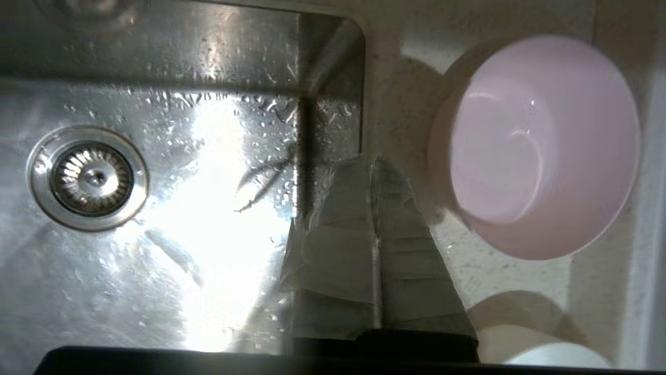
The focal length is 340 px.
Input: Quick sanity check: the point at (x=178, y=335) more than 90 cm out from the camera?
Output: No
